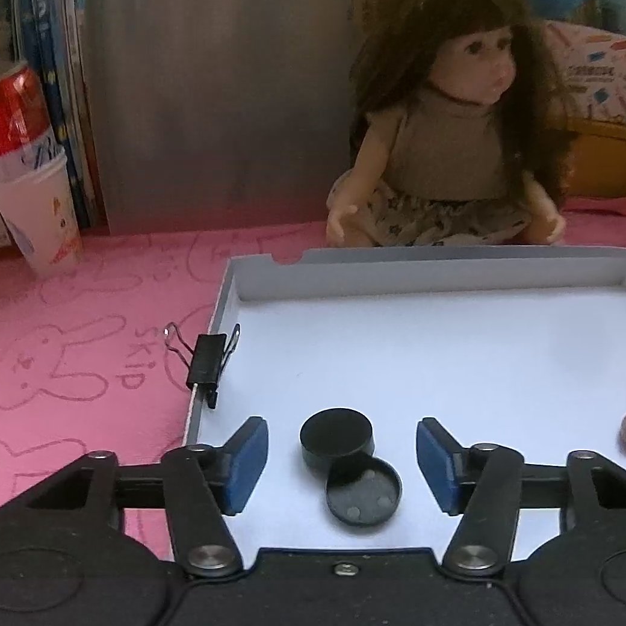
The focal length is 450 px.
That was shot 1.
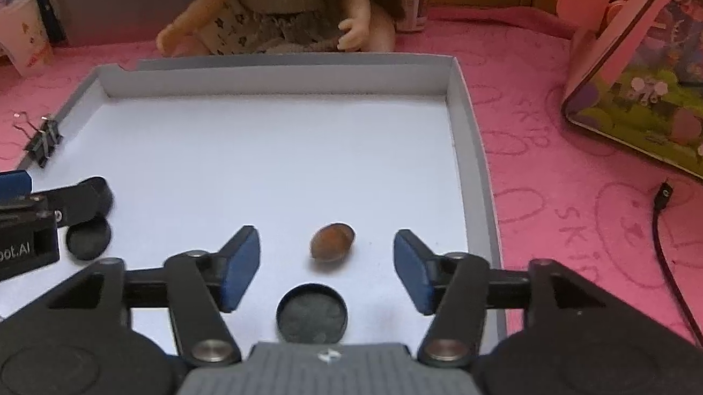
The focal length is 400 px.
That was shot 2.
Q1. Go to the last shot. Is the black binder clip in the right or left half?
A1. left

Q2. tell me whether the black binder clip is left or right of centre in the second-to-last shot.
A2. left

